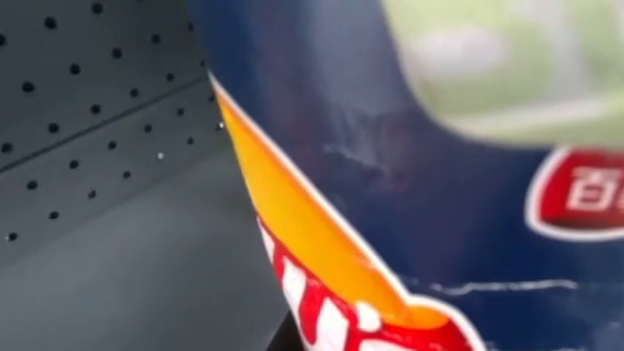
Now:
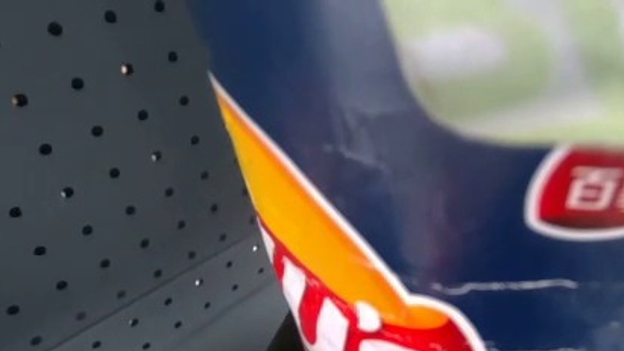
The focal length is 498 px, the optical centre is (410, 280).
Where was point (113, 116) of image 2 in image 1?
out of view
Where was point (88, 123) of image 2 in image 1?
out of view
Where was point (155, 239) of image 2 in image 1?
[43, 83]
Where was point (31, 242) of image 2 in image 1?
out of view
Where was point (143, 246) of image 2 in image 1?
[28, 92]
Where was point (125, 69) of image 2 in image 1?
out of view
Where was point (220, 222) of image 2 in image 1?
[128, 73]
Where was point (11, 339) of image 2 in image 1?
out of view
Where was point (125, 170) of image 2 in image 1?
out of view
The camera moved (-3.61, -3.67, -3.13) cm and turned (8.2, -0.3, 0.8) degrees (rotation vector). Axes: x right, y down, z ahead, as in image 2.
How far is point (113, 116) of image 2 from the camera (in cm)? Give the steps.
Same point in image 1: out of view, so can't triangulate
Estimated depth ≈ 24.8 cm
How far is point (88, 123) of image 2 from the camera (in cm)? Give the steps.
Same point in image 1: out of view, so can't triangulate
Estimated depth ≈ 24.1 cm
